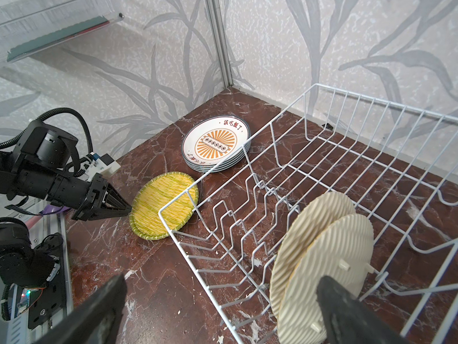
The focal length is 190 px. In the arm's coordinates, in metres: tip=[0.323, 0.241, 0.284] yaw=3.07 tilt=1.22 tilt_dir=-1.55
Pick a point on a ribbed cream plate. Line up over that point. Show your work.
Ribbed cream plate: pixel (331, 205)
Spot straight below the gripper: (262, 339)
Error right in the picture ~ 0.106 m
Error up in the picture ~ 0.102 m
Picture right, in the arm's axes = (cos(yaw), sin(yaw)) = (cos(3.07), sin(3.07)) = (-0.997, 0.072)
Picture up, in the arm's axes = (-sin(yaw), cos(yaw)) = (-0.072, -0.997)
Move = error right * picture right + error up * picture up = 0.106 * (-0.997, 0.072) + 0.102 * (-0.072, -0.997) = (-0.113, -0.094) m
Goal = tip + move = (0.323, 0.241) + (-0.113, -0.094) = (0.210, 0.147) m
Length of the move = sqrt((-0.113)**2 + (-0.094)**2) = 0.147 m
Lined up to begin with (within 0.02 m)? 0.147 >= 0.02, so no
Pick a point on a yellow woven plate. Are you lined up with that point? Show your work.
Yellow woven plate: pixel (163, 188)
Spot straight below the gripper: (262, 339)
Error right in the picture ~ -0.220 m
Error up in the picture ~ 0.294 m
Picture right, in the arm's axes = (cos(yaw), sin(yaw)) = (cos(3.07), sin(3.07)) = (-0.997, 0.072)
Picture up, in the arm's axes = (-sin(yaw), cos(yaw)) = (-0.072, -0.997)
Move = error right * picture right + error up * picture up = -0.220 * (-0.997, 0.072) + 0.294 * (-0.072, -0.997) = (0.198, -0.309) m
Goal = tip + move = (0.323, 0.241) + (0.198, -0.309) = (0.521, -0.068) m
Length of the move = sqrt(0.198**2 + (-0.309)**2) = 0.367 m
Lined up (within 0.02 m)? 0.367 >= 0.02, so no
